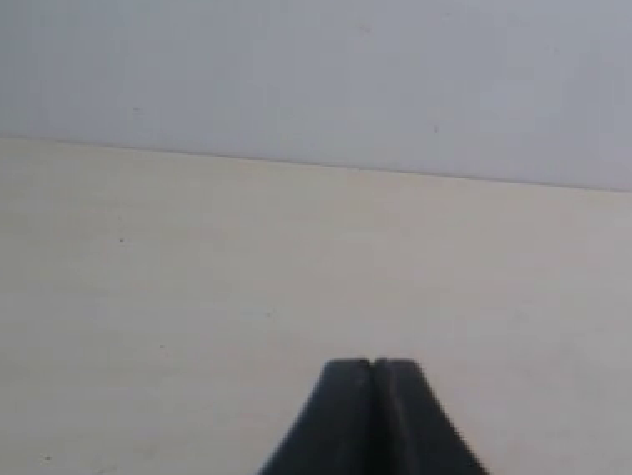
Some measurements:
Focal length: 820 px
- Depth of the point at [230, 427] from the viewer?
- 15.9 in
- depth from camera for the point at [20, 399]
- 15.9 in
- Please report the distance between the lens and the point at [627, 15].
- 25.9 in
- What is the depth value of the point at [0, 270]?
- 19.6 in
